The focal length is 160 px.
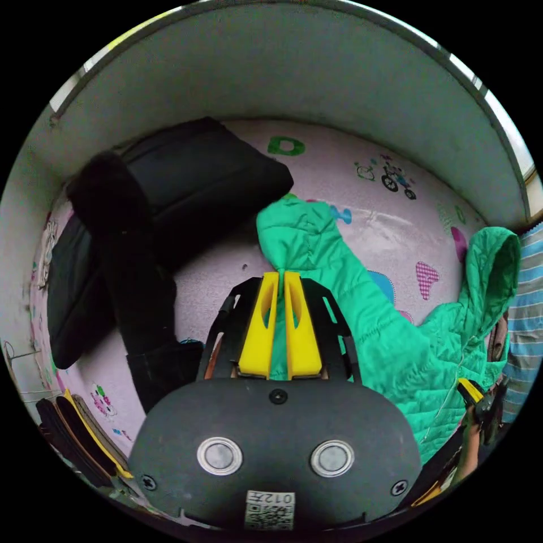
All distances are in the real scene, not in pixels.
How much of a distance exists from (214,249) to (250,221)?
74mm

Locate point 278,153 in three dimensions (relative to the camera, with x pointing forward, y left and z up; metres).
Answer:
(0.285, -0.007, 0.269)

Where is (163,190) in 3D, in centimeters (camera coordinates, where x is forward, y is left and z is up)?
(14.8, 13.6, 10.5)

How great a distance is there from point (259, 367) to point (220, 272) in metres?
0.194

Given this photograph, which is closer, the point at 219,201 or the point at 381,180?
the point at 219,201

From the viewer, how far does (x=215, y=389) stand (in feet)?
0.156

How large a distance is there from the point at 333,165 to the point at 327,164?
14 millimetres

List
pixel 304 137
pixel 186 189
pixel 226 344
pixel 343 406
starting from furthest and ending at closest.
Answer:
pixel 304 137 > pixel 186 189 > pixel 226 344 > pixel 343 406

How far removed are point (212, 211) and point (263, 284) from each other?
0.425 feet

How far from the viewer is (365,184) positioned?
0.912 feet

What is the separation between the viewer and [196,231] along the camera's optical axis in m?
0.189

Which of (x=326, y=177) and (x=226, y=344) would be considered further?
(x=326, y=177)

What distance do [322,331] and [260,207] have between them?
188 mm

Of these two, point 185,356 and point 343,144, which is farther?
point 343,144

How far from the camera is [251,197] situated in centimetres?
18.9

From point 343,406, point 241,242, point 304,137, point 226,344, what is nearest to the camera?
point 343,406

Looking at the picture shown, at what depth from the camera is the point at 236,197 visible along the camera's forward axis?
0.180 metres

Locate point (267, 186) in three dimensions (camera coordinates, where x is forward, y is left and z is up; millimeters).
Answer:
(188, 10, 117)

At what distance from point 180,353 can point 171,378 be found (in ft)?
0.112

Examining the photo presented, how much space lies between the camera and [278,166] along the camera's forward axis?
188 mm

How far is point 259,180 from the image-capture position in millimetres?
181

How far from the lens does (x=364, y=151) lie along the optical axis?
303mm

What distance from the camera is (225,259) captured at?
23.8 cm
